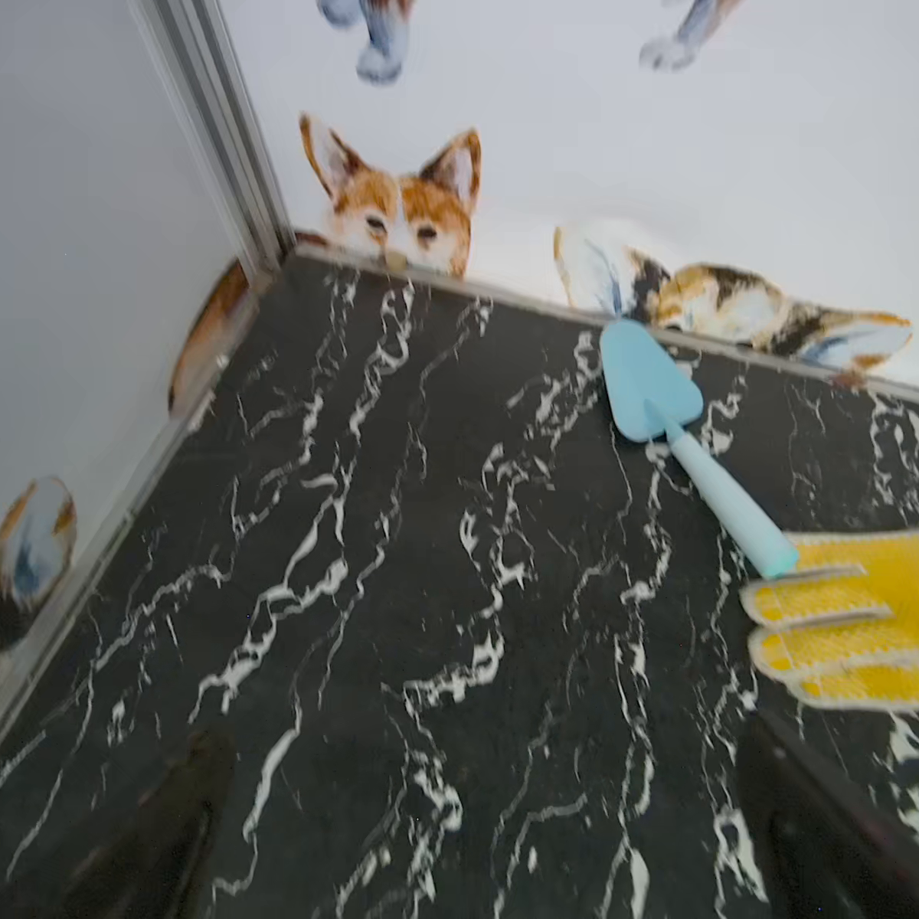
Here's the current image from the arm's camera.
[request] Along the gripper's pointing direction, would the yellow glove seen at (905, 620) lie beyond a 30cm advance?
A: No
B: Yes
[reply] A
[request] Along the gripper's pointing direction, would the light-blue trowel seen at (655, 397) lie beyond a 50cm advance?
A: No
B: Yes
[reply] A
[request] Is the light-blue trowel seen at (655, 397) positioned to the left or right of the gripper in this frame?
A: right
B: left
[reply] A
[request] Sideways distance, fingertips to the yellow glove seen at (905, 620)?
A: 24.5cm to the left
B: 24.5cm to the right
[reply] B
